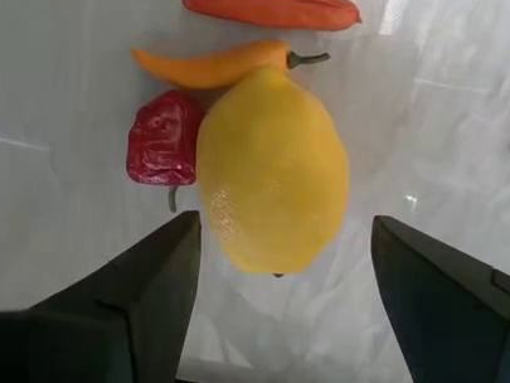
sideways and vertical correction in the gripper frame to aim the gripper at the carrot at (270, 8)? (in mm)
In the end effector's frame, pointing the fingers straight at the carrot at (270, 8) calls for a shift of 5 mm to the left and 55 mm up.
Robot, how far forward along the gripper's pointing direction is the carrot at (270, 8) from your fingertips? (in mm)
Something like 41 mm.
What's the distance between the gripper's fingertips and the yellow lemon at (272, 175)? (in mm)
The fingertips are 15 mm from the yellow lemon at (272, 175).
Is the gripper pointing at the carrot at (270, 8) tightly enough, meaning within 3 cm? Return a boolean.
False
